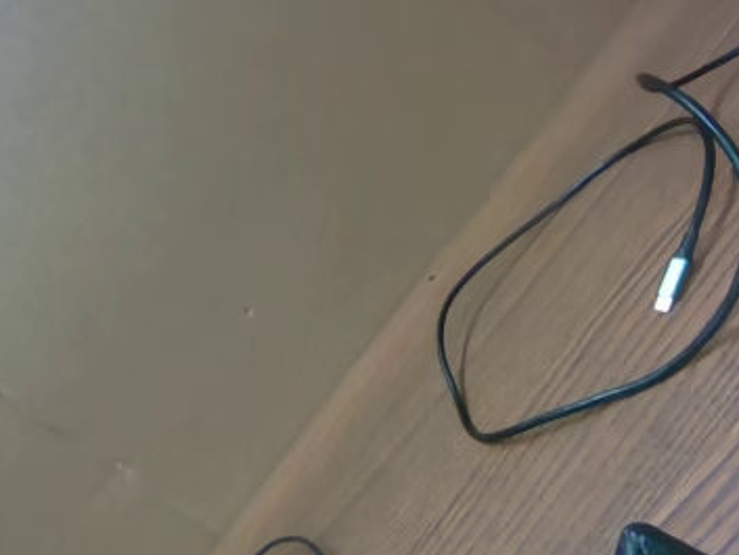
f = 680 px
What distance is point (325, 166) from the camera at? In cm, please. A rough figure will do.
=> It's roughly 61 centimetres from the lens.
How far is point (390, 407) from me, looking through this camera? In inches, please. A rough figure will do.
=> The camera is 21 inches from point (390, 407).
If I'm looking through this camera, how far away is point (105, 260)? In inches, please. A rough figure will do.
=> Point (105, 260) sits about 23 inches away.
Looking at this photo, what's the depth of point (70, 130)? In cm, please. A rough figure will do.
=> Somewhere near 55 centimetres.
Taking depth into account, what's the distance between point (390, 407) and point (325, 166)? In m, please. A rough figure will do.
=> Somewhere around 0.22 metres.
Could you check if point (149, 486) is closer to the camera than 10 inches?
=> No
